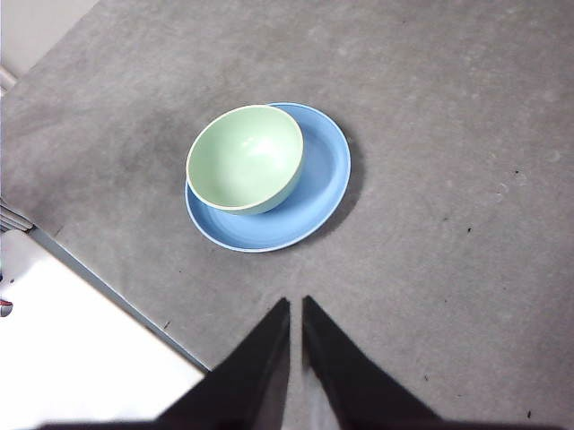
[INFO] the plate near 326,170 observed depth: 46.3 cm
[INFO] depth of the spot at pixel 513,288: 36.9 cm
[INFO] the spot at pixel 124,63 or the spot at pixel 195,288 farther away: The spot at pixel 124,63
[INFO] viewer distance to the bowl near 244,158: 49.0 cm
